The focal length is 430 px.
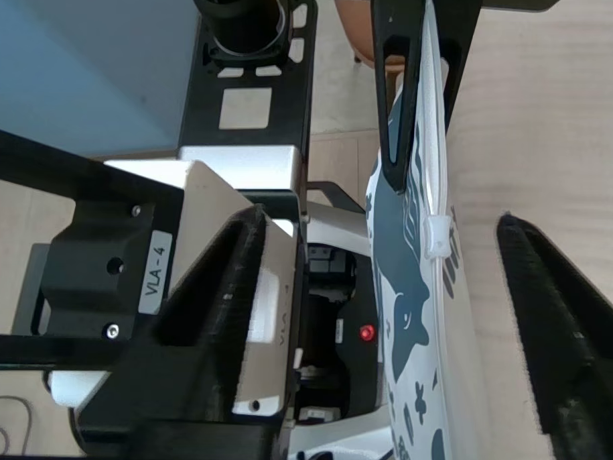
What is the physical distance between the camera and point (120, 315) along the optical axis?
0.694ft

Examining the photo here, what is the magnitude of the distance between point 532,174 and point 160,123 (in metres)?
1.138

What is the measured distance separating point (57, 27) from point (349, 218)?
2.364 ft

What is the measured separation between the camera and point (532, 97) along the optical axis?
11.26 inches

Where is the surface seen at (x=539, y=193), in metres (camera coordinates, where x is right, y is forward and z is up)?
(0.149, 0.262, 0.024)

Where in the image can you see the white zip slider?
(438, 235)

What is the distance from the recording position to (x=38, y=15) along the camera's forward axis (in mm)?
899

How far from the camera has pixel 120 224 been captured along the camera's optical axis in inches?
8.79

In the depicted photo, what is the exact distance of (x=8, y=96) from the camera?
3.855ft

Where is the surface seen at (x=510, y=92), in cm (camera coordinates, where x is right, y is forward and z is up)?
(14.5, 29.2, 9.7)

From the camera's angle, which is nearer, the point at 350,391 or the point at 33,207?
the point at 350,391

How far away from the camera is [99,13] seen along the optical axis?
1.012 m

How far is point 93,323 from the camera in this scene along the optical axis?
211 mm

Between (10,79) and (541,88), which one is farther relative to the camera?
(10,79)

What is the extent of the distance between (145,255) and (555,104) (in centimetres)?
27.6

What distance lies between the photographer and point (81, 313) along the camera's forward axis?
21.5 centimetres

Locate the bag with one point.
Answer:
(411, 308)

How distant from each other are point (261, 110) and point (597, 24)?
0.364 m

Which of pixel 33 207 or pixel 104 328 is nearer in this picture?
pixel 104 328
